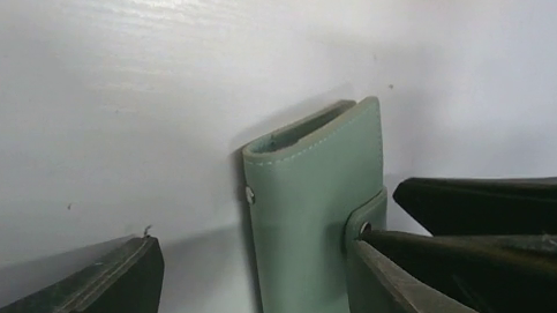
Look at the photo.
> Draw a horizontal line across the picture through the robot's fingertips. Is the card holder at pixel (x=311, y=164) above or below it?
above
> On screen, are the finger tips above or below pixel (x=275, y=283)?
above
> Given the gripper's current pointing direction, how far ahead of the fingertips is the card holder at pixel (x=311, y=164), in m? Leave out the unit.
0.039
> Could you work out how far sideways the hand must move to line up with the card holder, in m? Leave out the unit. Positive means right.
0.020
